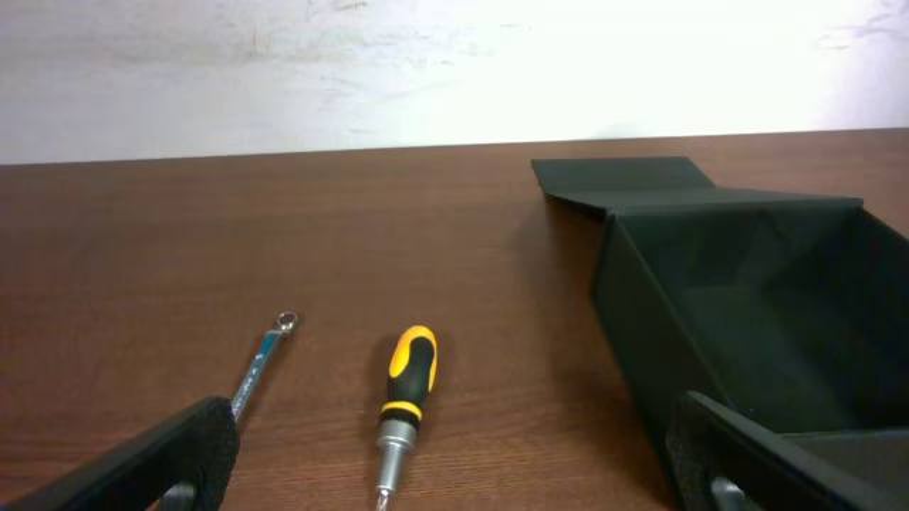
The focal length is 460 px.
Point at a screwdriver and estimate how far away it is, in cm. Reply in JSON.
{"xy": [412, 369], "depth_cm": 28.9}
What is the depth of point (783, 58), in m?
0.588
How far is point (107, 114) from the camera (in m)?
0.534
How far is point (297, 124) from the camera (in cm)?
56.9
